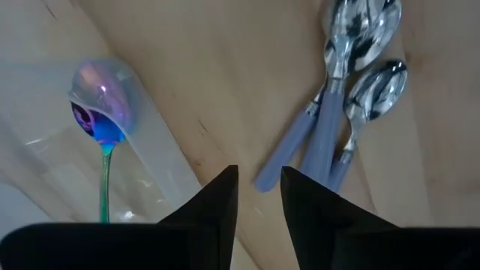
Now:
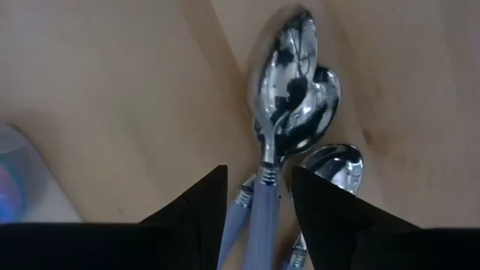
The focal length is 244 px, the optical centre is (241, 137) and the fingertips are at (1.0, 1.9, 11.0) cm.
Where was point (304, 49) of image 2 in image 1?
out of view
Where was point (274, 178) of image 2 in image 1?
[340, 89]
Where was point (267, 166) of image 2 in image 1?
[336, 79]
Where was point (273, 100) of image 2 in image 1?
[344, 28]
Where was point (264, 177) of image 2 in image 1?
[334, 88]
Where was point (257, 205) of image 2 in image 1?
[324, 112]
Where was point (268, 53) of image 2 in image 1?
out of view
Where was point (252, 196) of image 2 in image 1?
[320, 105]
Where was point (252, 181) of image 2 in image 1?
[321, 94]
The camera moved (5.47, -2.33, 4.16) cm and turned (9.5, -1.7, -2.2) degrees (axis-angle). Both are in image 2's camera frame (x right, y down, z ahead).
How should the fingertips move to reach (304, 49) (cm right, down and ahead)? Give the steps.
Same point in image 1: out of view, so can't triangulate
Depth ≈ 10.3 cm
Right of the camera = (x − centre x) × depth / focal length = (304 − 241) × 10.3 / 244 = 2.7 cm
Down from the camera = (y − centre y) × depth / focal length = (49 − 137) × 10.3 / 244 = -3.7 cm
Offset = (right, down, depth) − fingertips = (2.7, -3.7, 10.3) − (1.0, 1.9, 11.0) = (1.7, -5.6, -0.7) cm
If I closed now, would that point be between the fingertips? no
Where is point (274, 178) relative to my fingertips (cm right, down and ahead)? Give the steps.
Same point in image 1: (340, 89)
Lens distortion: small
Corrected for the turn = (340, 89) rotated by (-9.5, 1.7, 2.2) degrees = (348, 134)
Disparity in x = 348 − 274 = 74 px
Pixels from centre = 348 − 241 = 107 px
Depth = (focal length × move right − pixels from centre × move ahead) / disparity = (244 × 5.47 − 107 × 4.16) / 74 = (1334.68 − 445.12) / 74 = 889.56 / 74 = 12.0 cm
Right of the camera = (x − centre x) × depth / focal length = (274 − 241) × 12.0 / 244 = 1.6 cm
Down from the camera = (y − centre y) × depth / focal length = (178 − 137) × 12.0 / 244 = 2.0 cm
Offset = (right, down, depth) − fingertips = (1.6, 2.0, 12.0) − (1.0, 1.9, 11.0) = (0.6, 0.1, 1.0) cm
If I closed now, would that point be between the fingertips? maybe
